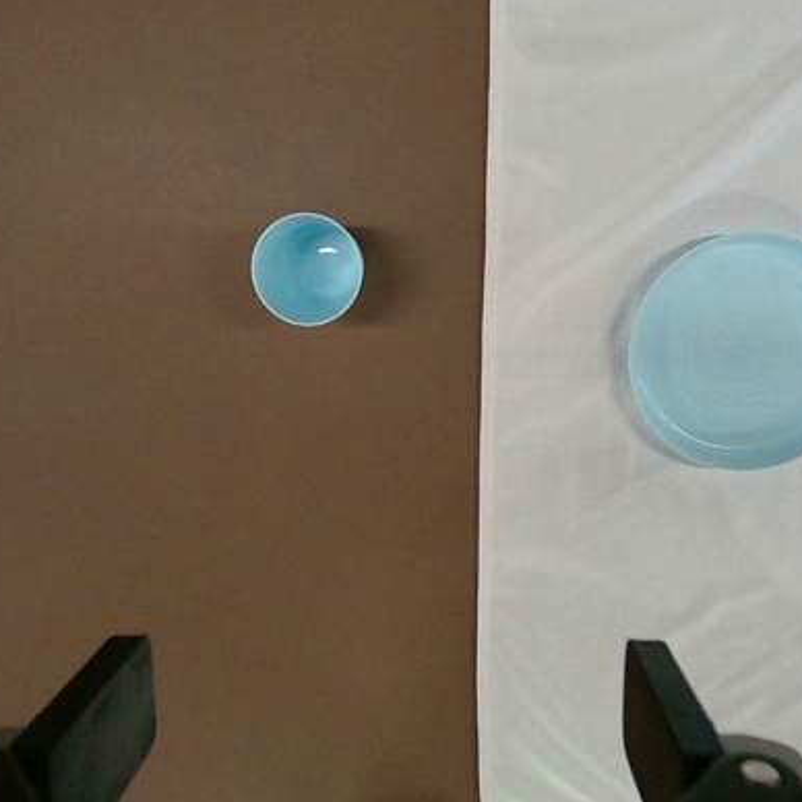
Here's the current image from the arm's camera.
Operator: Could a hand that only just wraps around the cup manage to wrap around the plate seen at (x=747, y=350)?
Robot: no
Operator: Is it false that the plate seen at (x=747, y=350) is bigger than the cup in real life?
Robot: no
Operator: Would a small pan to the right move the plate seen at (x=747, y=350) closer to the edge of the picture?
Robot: no
